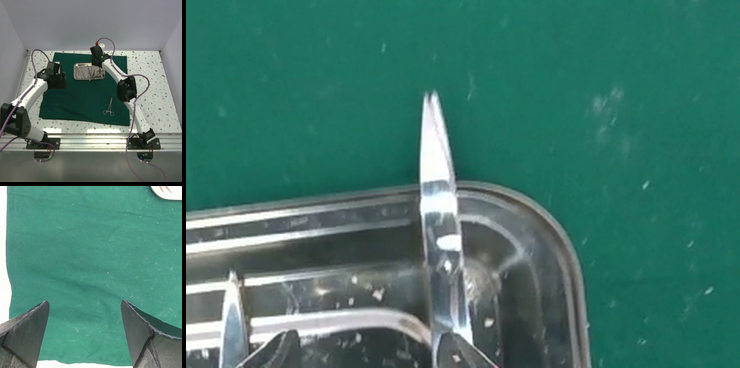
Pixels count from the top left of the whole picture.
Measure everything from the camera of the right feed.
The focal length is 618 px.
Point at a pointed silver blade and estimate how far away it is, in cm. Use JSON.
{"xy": [436, 195], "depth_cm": 17.8}
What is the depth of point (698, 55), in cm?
17.7
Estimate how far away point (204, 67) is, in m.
0.18
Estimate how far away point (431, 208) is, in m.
0.18
